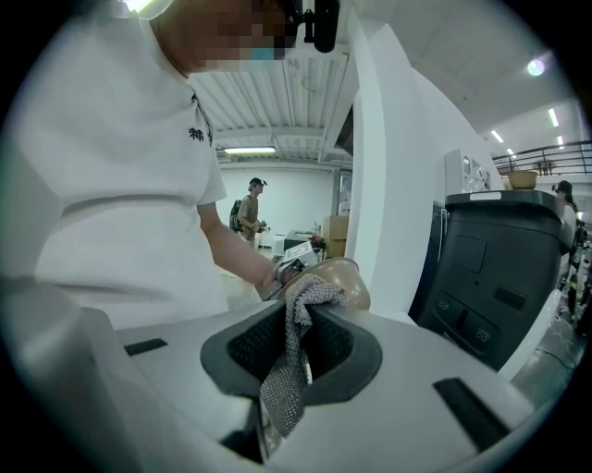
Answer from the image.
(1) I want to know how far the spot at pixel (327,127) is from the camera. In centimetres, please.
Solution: 221.5 centimetres
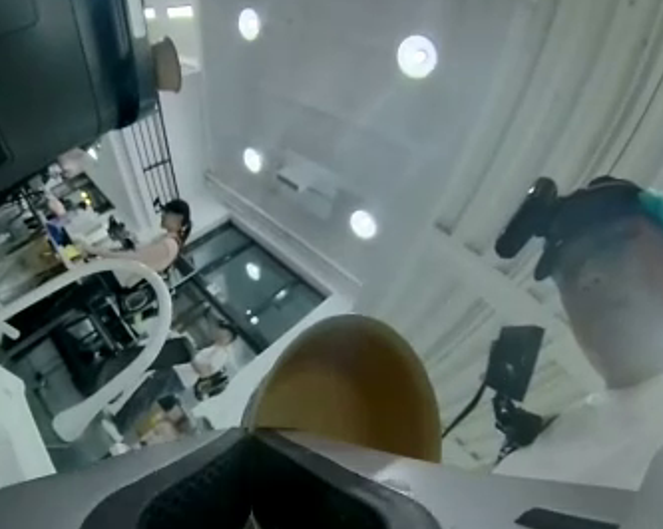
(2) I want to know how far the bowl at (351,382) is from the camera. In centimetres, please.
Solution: 15.1 centimetres
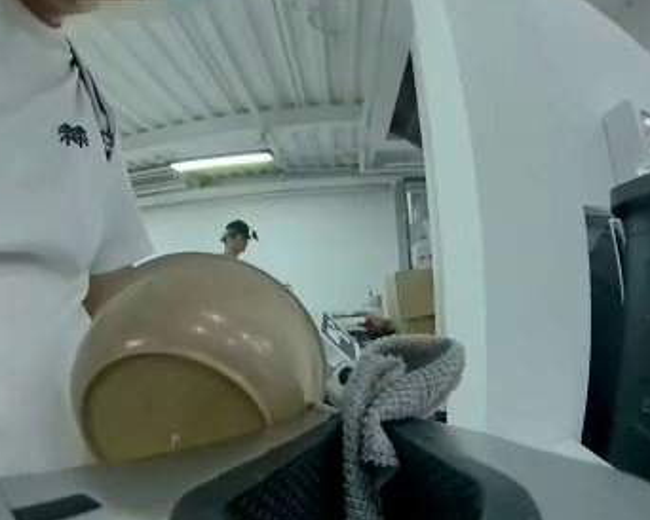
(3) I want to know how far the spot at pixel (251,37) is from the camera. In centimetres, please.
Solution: 185.7 centimetres
